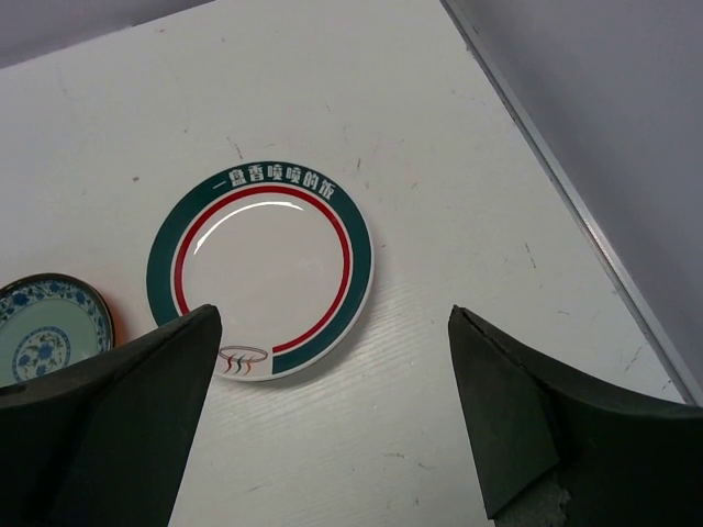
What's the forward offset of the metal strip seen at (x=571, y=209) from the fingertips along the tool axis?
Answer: 21.8 cm along the approach axis.
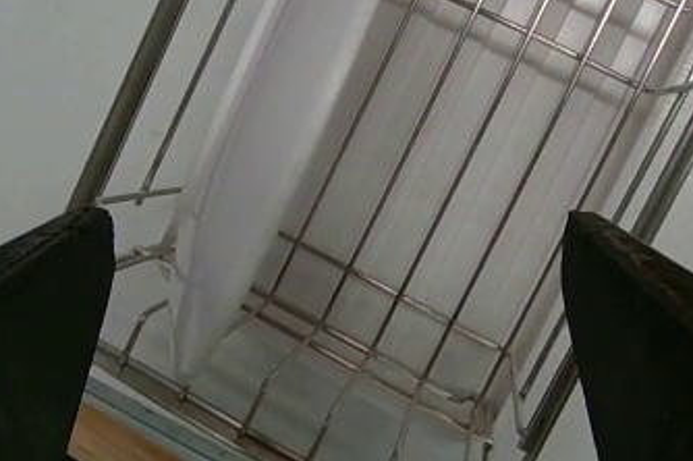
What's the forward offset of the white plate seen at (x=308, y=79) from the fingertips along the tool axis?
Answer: 4.7 cm along the approach axis.
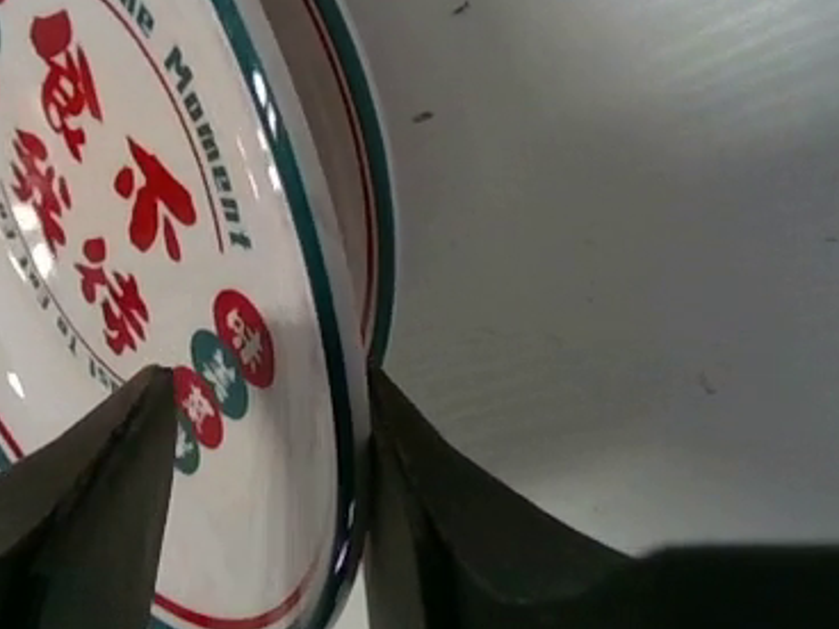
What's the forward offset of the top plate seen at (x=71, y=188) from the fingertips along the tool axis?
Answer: 5.3 cm along the approach axis.
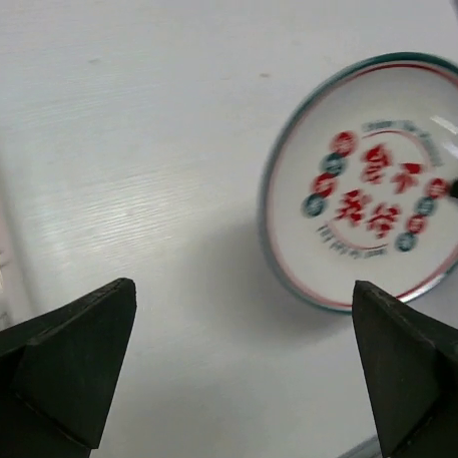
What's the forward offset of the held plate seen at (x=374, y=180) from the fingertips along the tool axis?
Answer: 15.4 cm along the approach axis.
